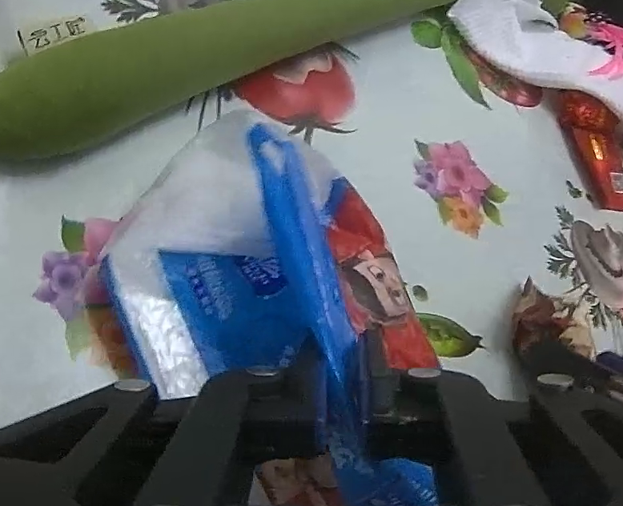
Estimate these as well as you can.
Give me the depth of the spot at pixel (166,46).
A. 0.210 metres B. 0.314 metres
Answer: A. 0.210 metres
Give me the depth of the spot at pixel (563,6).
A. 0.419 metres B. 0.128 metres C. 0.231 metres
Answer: A. 0.419 metres
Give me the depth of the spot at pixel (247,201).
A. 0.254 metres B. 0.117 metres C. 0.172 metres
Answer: C. 0.172 metres
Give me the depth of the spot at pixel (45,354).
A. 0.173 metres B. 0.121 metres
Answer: A. 0.173 metres
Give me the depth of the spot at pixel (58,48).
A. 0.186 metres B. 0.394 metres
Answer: A. 0.186 metres
